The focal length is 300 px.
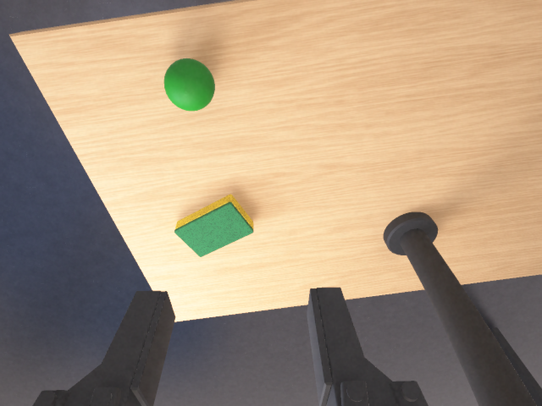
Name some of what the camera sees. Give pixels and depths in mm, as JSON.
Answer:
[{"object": "sponge", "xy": [214, 226], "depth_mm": 475}, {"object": "ball", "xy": [189, 85], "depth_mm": 321}]

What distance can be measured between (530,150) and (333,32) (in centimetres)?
36.5

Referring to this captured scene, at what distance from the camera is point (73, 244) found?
1533 mm

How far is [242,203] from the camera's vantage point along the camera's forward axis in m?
0.486

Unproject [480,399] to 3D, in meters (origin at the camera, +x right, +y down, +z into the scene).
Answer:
(0.204, 0.192, 0.294)

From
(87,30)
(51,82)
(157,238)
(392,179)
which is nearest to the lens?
(87,30)

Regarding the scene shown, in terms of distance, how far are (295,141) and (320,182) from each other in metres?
0.082

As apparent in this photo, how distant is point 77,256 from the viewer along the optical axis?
158.6 centimetres

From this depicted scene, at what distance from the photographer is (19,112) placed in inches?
44.66

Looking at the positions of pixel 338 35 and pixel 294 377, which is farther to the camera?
pixel 294 377

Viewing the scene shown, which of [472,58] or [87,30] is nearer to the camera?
[87,30]

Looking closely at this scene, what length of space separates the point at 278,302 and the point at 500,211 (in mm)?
452

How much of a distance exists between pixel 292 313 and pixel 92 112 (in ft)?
6.155

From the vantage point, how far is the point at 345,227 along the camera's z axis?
0.532m

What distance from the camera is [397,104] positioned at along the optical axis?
15.99 inches

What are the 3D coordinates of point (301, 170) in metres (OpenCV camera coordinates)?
(0.046, -0.049, 0.457)

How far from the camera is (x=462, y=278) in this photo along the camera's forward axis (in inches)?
25.23

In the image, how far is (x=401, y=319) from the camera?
7.039 ft
